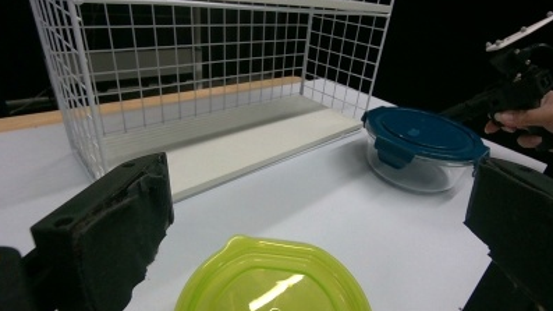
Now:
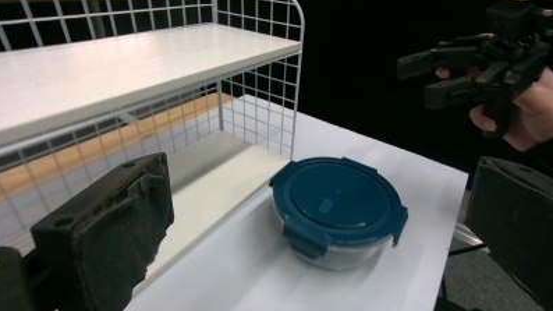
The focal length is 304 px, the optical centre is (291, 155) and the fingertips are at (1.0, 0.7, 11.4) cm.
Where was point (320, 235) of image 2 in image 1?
[408, 146]
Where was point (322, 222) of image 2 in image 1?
[410, 140]
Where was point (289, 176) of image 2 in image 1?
[381, 113]
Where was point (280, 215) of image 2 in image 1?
[372, 134]
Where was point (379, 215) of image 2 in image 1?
[462, 147]
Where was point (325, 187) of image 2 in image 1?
[413, 122]
